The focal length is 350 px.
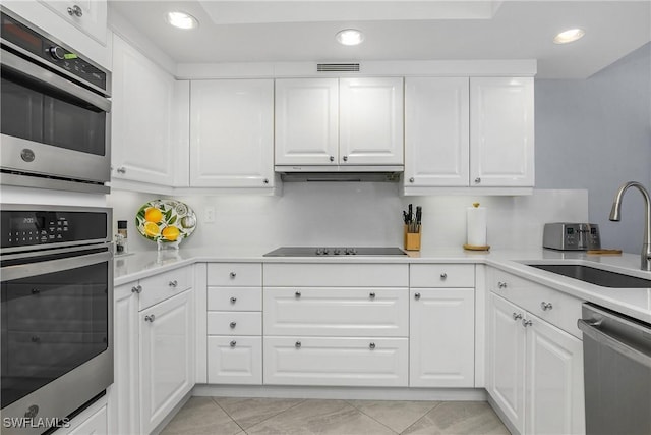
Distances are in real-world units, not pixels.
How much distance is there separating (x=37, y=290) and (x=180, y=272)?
3.47ft

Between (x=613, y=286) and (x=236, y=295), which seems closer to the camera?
(x=613, y=286)

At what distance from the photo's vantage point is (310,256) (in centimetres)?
219

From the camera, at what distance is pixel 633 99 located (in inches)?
104

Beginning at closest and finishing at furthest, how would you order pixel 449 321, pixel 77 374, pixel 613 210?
pixel 77 374, pixel 613 210, pixel 449 321

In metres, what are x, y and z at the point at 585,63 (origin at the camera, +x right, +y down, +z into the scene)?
(1.74, -1.03, 2.36)

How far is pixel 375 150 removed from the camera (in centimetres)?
238

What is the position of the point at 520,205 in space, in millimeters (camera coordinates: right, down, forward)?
(1475, -92, 2672)

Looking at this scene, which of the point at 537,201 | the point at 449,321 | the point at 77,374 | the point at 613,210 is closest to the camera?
the point at 77,374

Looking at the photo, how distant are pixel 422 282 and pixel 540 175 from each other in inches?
54.2

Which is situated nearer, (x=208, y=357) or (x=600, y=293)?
(x=600, y=293)

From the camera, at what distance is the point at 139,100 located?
204 centimetres

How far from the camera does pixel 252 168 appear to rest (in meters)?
2.44

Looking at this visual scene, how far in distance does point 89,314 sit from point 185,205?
1699 millimetres

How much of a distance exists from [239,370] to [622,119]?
3.26 metres

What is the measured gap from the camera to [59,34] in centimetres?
99

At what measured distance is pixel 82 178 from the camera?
3.43 feet

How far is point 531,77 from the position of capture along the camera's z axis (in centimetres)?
235

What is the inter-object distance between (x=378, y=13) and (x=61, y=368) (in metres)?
2.02

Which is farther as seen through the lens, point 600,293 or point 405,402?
point 405,402

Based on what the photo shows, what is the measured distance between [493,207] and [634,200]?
104cm

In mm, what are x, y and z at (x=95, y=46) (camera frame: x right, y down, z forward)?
(-742, -550, 1136)

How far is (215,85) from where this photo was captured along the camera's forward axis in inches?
96.0
